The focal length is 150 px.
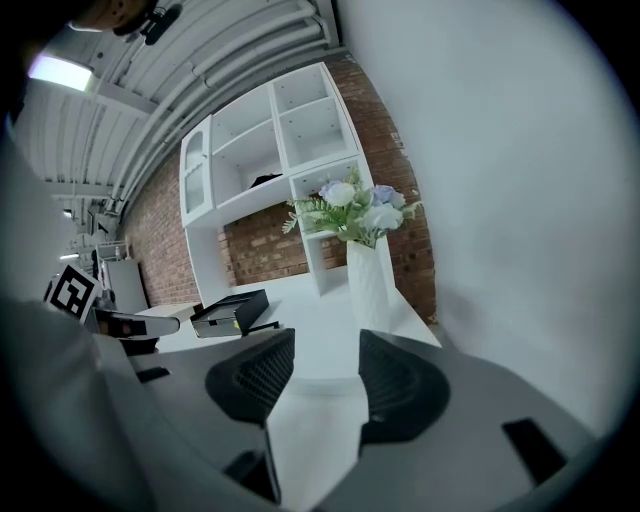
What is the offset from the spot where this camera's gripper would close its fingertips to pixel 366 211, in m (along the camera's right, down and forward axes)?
(0.071, -0.117, 0.108)

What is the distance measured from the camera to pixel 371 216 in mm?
211

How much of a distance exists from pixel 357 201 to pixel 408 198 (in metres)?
0.702

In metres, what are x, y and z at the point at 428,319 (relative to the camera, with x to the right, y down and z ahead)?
(0.641, 0.393, 0.771)

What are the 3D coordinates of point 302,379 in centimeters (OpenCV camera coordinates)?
(-3.3, 20.3, 20.5)

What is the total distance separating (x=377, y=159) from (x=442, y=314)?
94.8 cm

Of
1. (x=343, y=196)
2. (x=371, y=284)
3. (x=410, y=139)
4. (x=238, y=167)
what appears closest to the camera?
(x=343, y=196)

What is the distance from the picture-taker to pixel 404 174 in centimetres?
72.2

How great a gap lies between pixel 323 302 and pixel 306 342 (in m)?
0.214

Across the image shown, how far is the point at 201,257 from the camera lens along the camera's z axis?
0.765 meters

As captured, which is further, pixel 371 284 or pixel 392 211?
pixel 371 284

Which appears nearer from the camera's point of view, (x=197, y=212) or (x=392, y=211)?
(x=392, y=211)

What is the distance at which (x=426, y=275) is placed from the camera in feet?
2.475

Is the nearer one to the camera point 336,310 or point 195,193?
point 336,310

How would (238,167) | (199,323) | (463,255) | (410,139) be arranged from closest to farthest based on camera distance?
(199,323) < (463,255) < (410,139) < (238,167)

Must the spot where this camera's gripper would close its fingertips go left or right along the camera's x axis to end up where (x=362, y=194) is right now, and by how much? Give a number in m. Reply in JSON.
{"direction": "right", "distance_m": 0.066}

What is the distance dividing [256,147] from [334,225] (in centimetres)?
79.7

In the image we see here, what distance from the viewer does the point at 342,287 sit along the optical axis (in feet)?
2.057

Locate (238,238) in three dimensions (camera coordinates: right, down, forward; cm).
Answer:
(-58.4, -11.3, 96.8)

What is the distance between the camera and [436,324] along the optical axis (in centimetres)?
75.7

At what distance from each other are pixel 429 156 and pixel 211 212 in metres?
1.061

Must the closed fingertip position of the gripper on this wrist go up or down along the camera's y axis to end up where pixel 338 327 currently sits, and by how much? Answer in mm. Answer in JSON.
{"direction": "down", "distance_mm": 122}

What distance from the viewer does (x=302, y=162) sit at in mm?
748

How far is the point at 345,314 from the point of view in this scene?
0.400m

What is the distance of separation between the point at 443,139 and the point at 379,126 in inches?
18.86

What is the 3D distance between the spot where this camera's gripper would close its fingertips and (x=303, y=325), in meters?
0.320

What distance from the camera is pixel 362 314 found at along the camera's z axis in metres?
0.268
